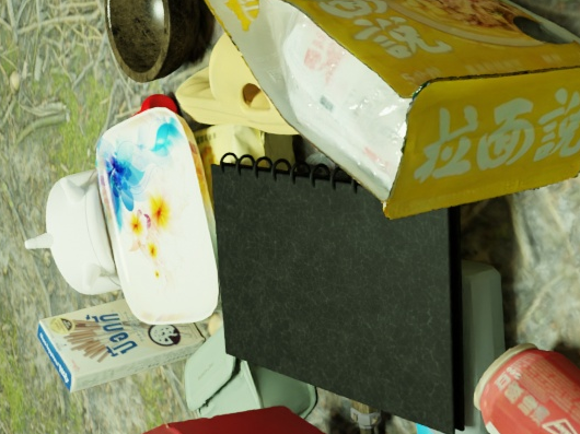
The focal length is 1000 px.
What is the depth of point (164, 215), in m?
0.888
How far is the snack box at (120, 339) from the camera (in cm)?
101.4
